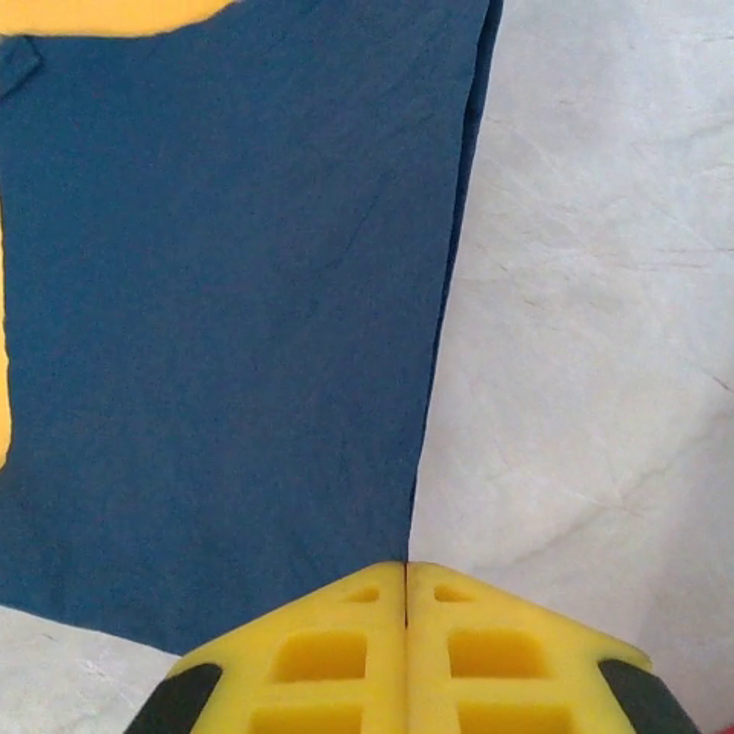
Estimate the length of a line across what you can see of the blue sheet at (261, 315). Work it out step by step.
True span: about 16.9 cm
Opposite edges: (4, 279), (436, 340)
Span in pixels = sqrt((436 - 4)^2 + (340 - 279)^2) = 436 px
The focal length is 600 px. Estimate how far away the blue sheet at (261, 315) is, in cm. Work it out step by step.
Distance = focal length * true span / span in pixels = 600 * 16.9 / 436 = 23.3 cm
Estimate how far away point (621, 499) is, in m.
0.26
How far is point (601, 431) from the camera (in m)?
0.26
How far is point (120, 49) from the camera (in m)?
0.22
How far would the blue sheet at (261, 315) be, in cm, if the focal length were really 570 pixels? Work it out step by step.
Distance = focal length * true span / span in pixels = 570 * 16.9 / 436 = 22.1 cm
